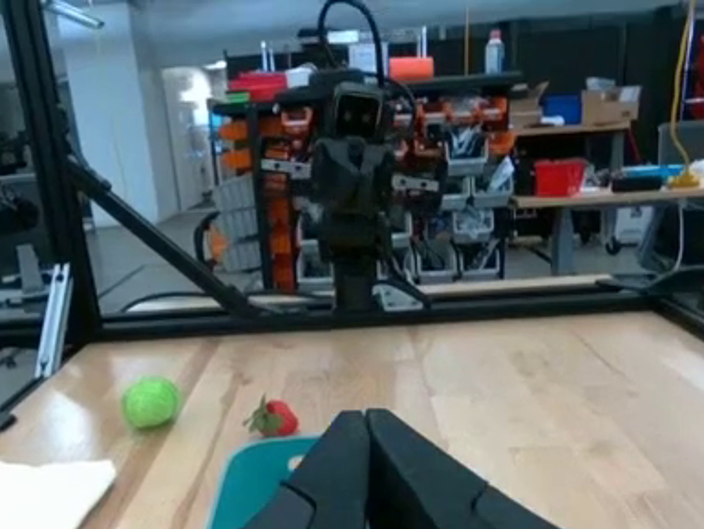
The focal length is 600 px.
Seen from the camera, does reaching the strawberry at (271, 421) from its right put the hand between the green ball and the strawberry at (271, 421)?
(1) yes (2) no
(2) no
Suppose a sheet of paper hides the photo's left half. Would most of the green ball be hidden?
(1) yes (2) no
(1) yes
